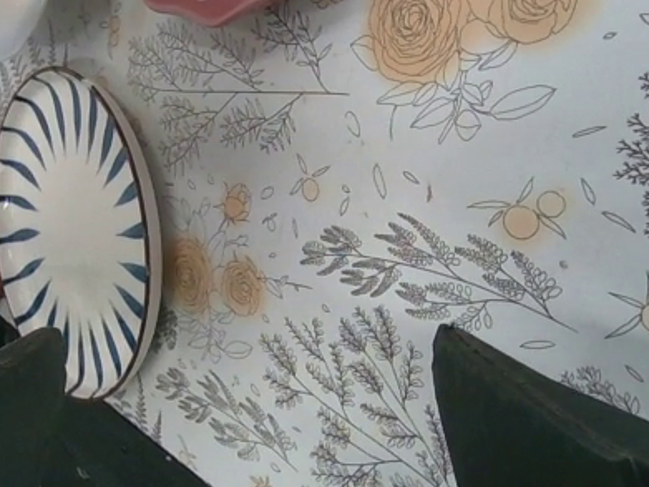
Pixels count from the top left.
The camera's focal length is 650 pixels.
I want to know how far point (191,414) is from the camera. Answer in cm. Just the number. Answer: 34.2
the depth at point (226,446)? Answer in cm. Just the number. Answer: 32.4
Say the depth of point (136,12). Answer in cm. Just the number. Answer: 33.6
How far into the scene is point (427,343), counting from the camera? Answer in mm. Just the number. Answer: 238
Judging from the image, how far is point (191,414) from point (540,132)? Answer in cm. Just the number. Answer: 23.0
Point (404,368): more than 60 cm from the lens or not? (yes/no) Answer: No
